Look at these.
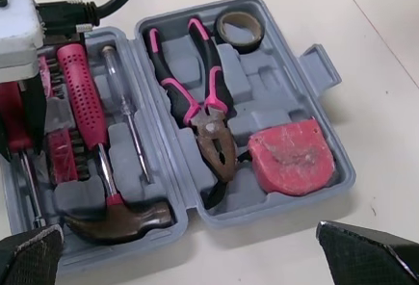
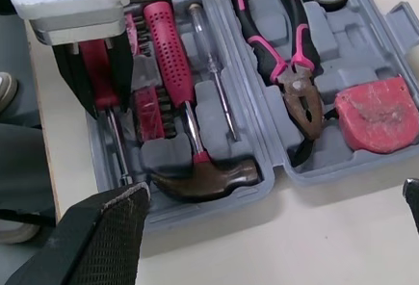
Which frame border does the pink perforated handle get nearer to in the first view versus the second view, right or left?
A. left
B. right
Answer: A.
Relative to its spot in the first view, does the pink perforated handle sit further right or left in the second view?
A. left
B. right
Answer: B.
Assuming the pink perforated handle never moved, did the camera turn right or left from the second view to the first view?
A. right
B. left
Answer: A.
